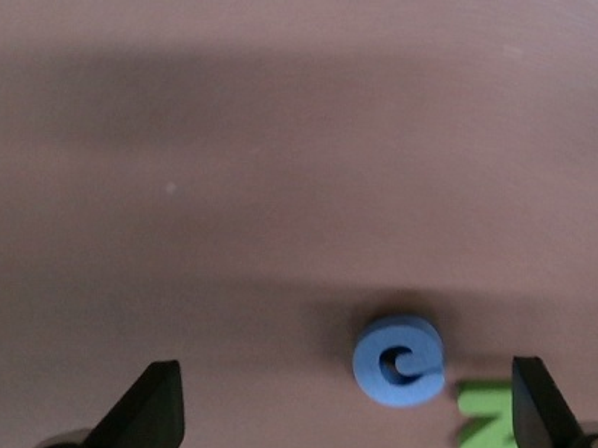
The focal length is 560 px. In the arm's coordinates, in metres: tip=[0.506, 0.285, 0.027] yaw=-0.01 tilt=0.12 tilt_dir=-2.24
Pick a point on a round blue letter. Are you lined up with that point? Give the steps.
Round blue letter: at (398, 360)
Spot straight below the gripper: (358, 316)
Gap right in the image ~ 0.014 m
Gap up in the image ~ -0.013 m
Image right, in the arm's axes = (cos(yaw), sin(yaw)) = (cos(-0.01), sin(-0.01)) = (1.000, -0.010)
Image up, in the arm's axes = (-sin(yaw), cos(yaw)) = (0.010, 1.000)
Move = gap right * image right + gap up * image up = 0.014 * (1.000, -0.010) + (-0.013) * (0.010, 1.000) = (0.014, -0.013) m
Goal = tip + move = (0.506, 0.285) + (0.014, -0.013) = (0.520, 0.272) m
Length of the move = sqrt(0.014**2 + (-0.013)**2) = 0.019 m
Lined up (within 0.02 m)? 0.019 < 0.02, so yes
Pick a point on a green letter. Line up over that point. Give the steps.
Green letter: at (482, 425)
Spot straight below the gripper: (358, 316)
Gap right in the image ~ 0.043 m
Gap up in the image ~ -0.040 m
Image right, in the arm's axes = (cos(yaw), sin(yaw)) = (cos(-0.01), sin(-0.01)) = (1.000, -0.010)
Image up, in the arm's axes = (-sin(yaw), cos(yaw)) = (0.010, 1.000)
Move = gap right * image right + gap up * image up = 0.043 * (1.000, -0.010) + (-0.040) * (0.010, 1.000) = (0.043, -0.040) m
Goal = tip + move = (0.506, 0.285) + (0.043, -0.040) = (0.549, 0.245) m
Length of the move = sqrt(0.043**2 + (-0.040)**2) = 0.059 m
Already lined up (within 0.02 m)? 0.059 >= 0.02, so no
